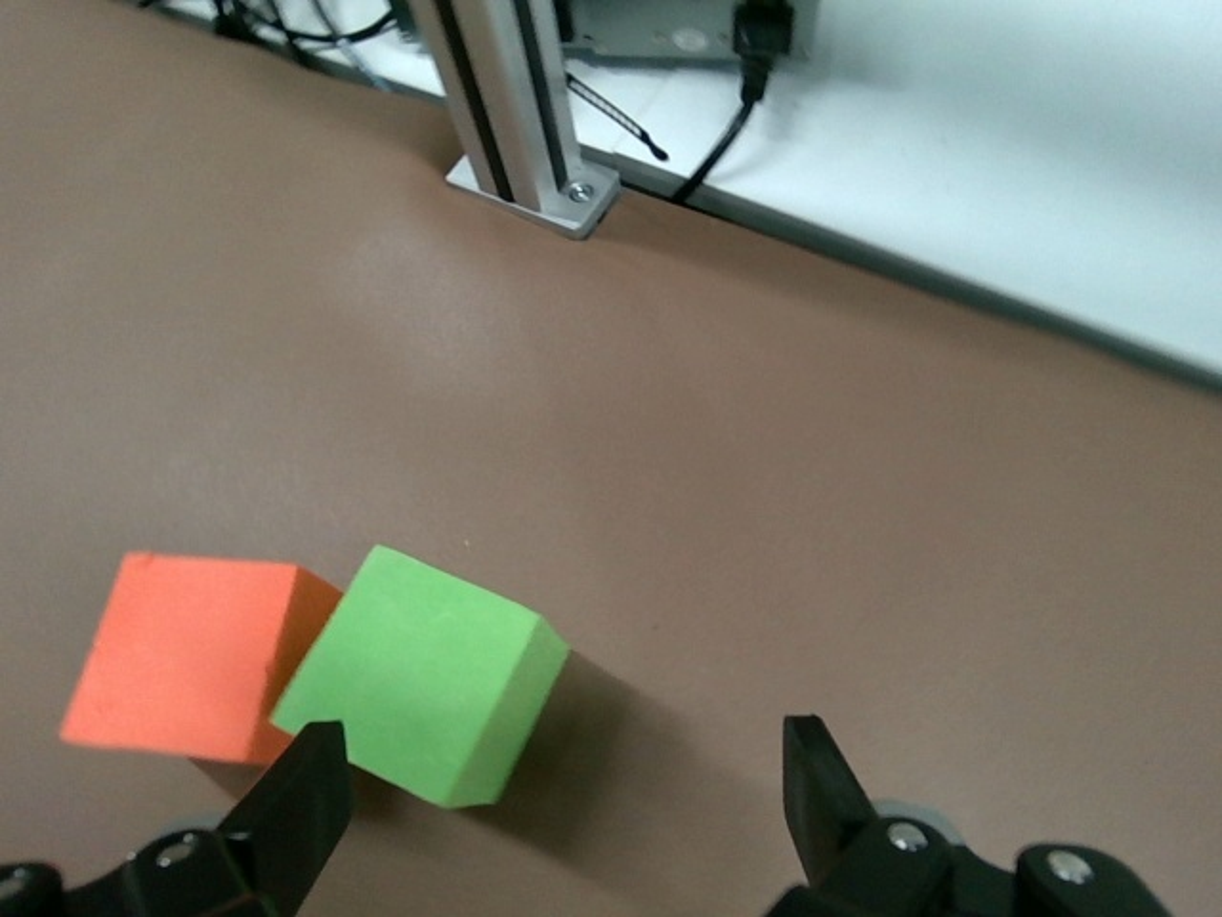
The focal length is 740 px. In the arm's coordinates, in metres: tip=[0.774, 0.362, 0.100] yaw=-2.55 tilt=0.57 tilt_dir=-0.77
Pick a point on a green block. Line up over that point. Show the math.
Green block: at (434, 669)
Where the gripper would land: (621, 759)
Gap right in the picture ~ -0.047 m
Gap up in the picture ~ 0.022 m
Picture right, in the arm's axes = (cos(yaw), sin(yaw)) = (cos(-2.55), sin(-2.55)) = (-0.830, -0.558)
Picture up, in the arm's axes = (-sin(yaw), cos(yaw)) = (0.558, -0.830)
Move = gap right * picture right + gap up * picture up = -0.047 * (-0.830, -0.558) + 0.022 * (0.558, -0.830) = (0.051, 0.008) m
New position = tip + move = (0.774, 0.362) + (0.051, 0.008) = (0.825, 0.370) m
Length of the move = sqrt(0.051**2 + 0.008**2) = 0.052 m
Lined up to begin with (within 0.02 m)? 0.052 >= 0.02, so no
